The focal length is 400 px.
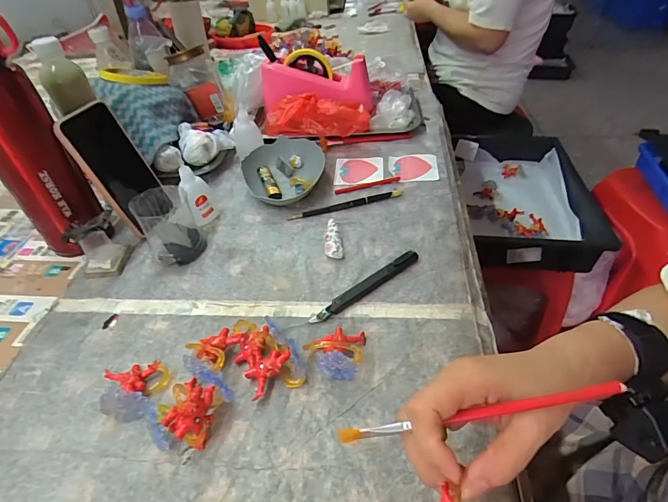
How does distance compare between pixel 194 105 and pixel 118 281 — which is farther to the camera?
pixel 194 105

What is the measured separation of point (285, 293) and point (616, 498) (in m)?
0.351

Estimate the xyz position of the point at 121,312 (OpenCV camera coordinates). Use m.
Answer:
(-0.231, 0.067, 0.437)

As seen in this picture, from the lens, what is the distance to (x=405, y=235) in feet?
1.632

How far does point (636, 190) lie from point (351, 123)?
75.6 centimetres

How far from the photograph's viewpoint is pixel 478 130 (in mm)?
1077

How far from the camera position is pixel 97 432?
33.8cm

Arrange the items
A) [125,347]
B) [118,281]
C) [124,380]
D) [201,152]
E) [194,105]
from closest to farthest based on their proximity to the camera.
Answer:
1. [124,380]
2. [125,347]
3. [118,281]
4. [201,152]
5. [194,105]

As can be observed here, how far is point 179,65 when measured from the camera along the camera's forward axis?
2.169 ft

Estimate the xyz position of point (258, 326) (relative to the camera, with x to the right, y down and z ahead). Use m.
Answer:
(-0.076, 0.076, 0.406)

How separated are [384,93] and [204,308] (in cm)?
52.7

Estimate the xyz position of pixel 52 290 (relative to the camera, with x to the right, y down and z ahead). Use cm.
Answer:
(-32.9, 4.6, 47.0)

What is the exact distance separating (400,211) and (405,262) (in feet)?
0.346

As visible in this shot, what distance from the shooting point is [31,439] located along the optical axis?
33.8cm

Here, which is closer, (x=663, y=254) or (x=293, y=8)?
(x=663, y=254)

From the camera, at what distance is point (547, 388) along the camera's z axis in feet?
0.733

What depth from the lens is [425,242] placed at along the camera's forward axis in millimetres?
483

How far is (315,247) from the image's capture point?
19.50 inches

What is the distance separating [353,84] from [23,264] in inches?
22.44

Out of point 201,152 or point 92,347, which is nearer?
point 92,347

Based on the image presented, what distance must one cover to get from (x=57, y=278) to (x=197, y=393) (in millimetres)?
287

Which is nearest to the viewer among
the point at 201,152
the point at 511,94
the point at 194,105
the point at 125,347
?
the point at 125,347

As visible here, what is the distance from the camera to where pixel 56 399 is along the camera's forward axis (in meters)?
0.365
